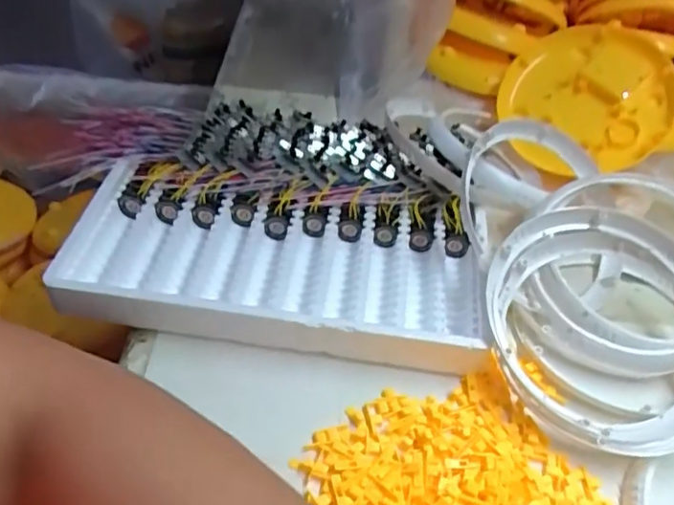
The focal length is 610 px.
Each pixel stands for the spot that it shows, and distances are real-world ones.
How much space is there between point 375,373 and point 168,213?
236 mm

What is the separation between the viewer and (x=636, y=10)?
704mm

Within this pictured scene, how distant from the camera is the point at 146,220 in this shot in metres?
0.55

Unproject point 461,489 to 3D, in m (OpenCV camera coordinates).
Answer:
(0.083, 0.157, 0.400)

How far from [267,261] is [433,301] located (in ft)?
0.48

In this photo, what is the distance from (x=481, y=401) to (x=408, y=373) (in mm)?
59

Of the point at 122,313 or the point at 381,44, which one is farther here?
the point at 381,44

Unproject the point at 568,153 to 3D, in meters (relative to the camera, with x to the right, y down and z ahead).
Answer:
(0.228, -0.098, 0.589)

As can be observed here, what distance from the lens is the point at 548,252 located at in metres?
0.51

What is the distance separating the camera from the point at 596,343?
1.579 ft

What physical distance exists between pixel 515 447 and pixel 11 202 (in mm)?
986

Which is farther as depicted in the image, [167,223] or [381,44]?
[381,44]

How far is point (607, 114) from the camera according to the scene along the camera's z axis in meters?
0.64

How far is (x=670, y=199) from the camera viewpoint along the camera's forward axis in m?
0.55

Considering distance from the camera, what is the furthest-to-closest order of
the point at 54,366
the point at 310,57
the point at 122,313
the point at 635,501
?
the point at 310,57
the point at 122,313
the point at 635,501
the point at 54,366

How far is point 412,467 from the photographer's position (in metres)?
0.41

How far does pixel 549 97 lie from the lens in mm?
676

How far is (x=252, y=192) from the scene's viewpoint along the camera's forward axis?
1.848 ft

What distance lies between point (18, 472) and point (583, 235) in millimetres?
437

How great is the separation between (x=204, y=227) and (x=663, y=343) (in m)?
0.40

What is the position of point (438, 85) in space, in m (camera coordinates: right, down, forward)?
(0.127, -0.208, 0.752)

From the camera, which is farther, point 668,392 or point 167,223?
point 167,223

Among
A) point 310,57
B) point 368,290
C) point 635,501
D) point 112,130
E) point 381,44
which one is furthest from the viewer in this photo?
point 310,57
